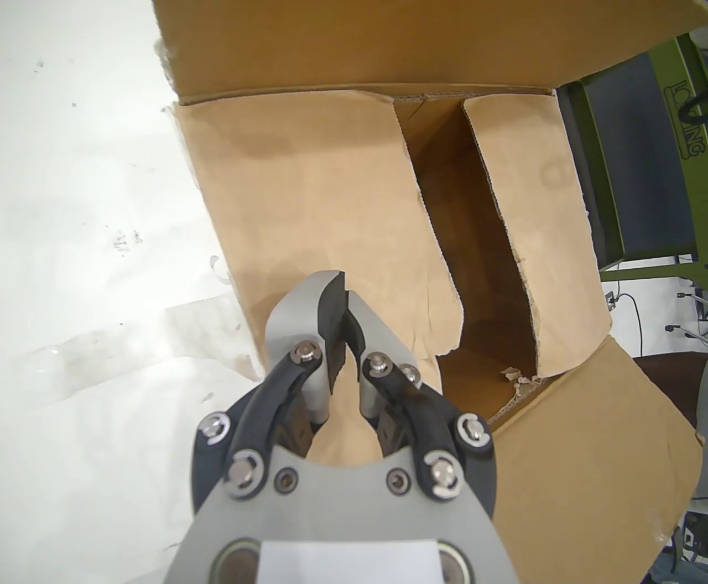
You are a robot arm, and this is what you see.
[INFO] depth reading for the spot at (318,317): 97 mm
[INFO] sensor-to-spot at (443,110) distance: 197 mm
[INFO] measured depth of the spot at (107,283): 231 mm
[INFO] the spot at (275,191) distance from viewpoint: 128 mm
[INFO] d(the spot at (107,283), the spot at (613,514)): 424 mm
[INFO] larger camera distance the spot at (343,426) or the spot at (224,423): The spot at (343,426)
